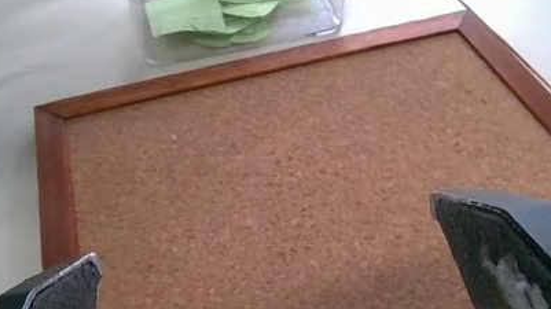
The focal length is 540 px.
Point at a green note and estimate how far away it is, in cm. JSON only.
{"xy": [177, 10], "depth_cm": 36.1}
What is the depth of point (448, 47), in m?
0.342
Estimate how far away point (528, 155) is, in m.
0.282
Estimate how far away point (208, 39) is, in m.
0.369
